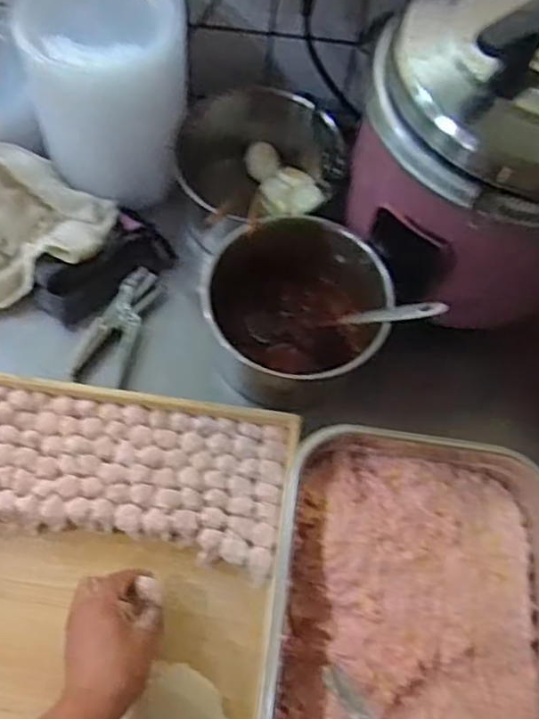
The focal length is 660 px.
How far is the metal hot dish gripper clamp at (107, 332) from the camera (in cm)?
76.5
